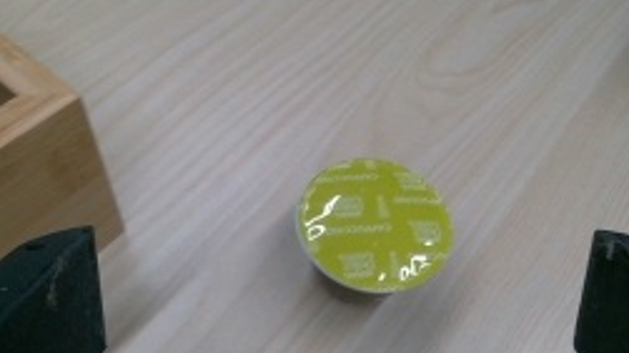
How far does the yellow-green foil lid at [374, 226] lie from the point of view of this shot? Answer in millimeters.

186 millimeters

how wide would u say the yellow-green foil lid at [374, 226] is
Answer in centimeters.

5.4 centimeters

